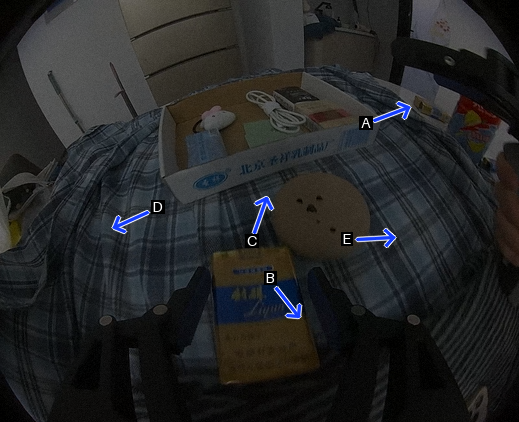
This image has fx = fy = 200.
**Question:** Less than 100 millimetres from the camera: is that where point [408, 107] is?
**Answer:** no

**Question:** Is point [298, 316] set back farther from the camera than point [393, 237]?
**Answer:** no

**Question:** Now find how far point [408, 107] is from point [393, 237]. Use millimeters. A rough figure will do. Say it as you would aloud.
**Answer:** two hundred thirty millimetres

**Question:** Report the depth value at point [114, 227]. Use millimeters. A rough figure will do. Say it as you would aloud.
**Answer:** one hundred seventy-two millimetres

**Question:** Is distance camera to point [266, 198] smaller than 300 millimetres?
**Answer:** yes

